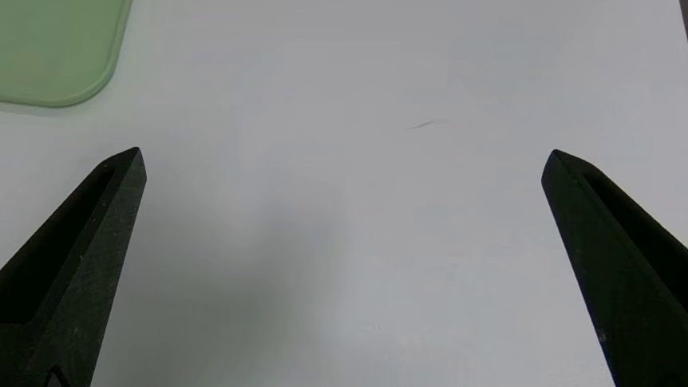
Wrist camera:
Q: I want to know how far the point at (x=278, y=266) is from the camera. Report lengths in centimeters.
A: 29.1 cm
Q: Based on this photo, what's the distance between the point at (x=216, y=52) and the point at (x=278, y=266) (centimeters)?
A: 14.6 cm
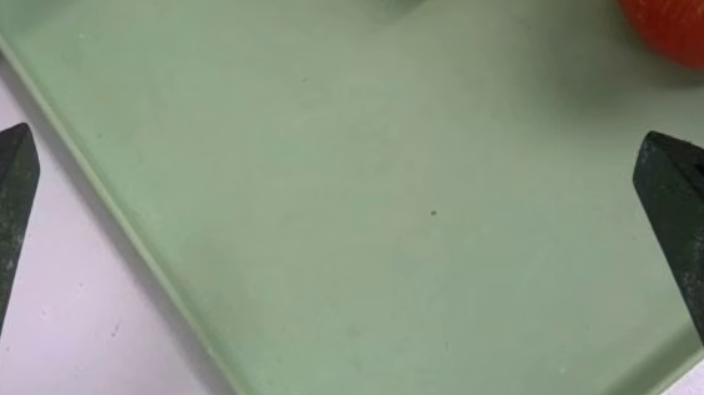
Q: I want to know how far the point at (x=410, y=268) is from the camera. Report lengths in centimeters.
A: 27.5 cm
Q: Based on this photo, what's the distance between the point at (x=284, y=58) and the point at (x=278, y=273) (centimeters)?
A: 7.9 cm
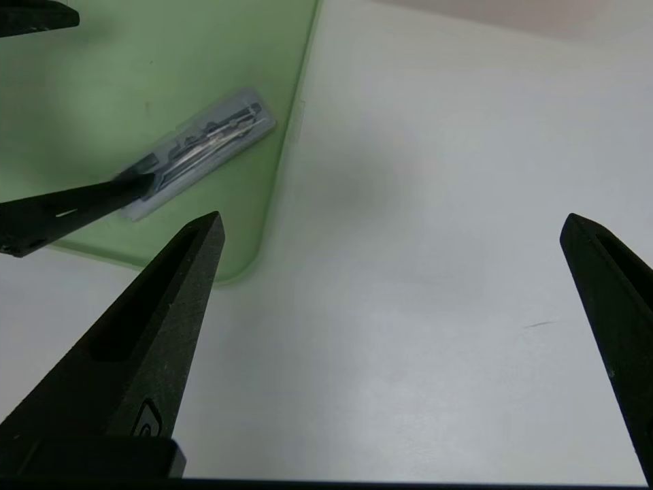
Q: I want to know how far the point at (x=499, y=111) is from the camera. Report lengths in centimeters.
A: 31.4 cm
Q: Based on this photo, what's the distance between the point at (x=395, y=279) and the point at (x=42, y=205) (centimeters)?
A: 20.8 cm
